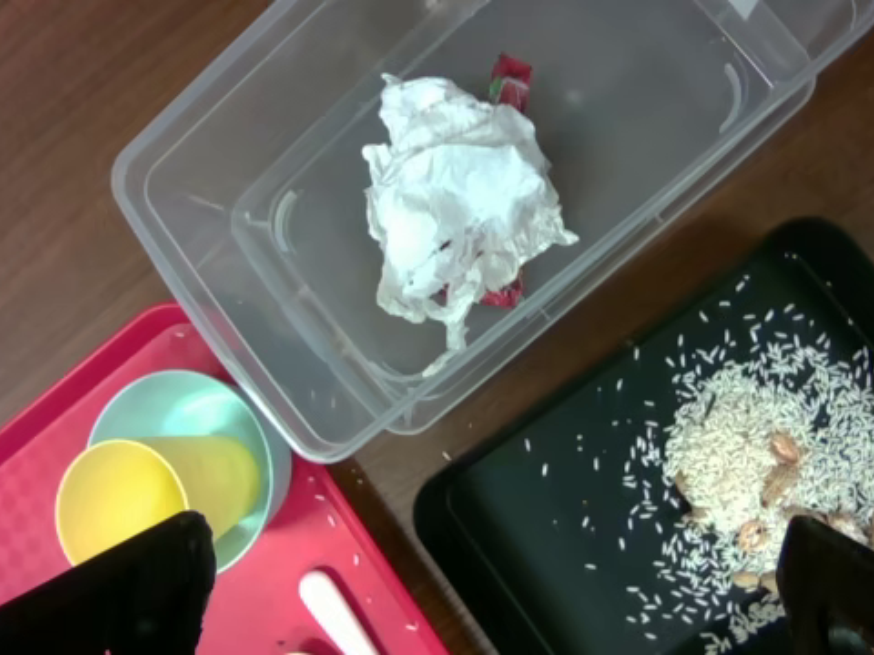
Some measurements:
Question: In the end effector's frame, what displacement reaches the black tray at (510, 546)? Answer in a sentence.
Answer: In the end effector's own frame, reaching the black tray takes a move of 8 millimeters right, 193 millimeters down and 192 millimeters forward.

Question: Camera-to-yellow cup range? Answer in a sentence.
Answer: The photo places the yellow cup at a depth of 321 millimeters.

Question: Would the gripper have to move left or right to meet the yellow cup? Answer in a sentence.
Answer: In this image, the yellow cup sits on the gripper's left.

Question: Next target the tissue: what gripper-frame move gets the fingertips there? Answer in a sentence.
Answer: Your fingertips get to the tissue if you move the hand 20 millimeters left, 3 millimeters up and 241 millimeters forward.

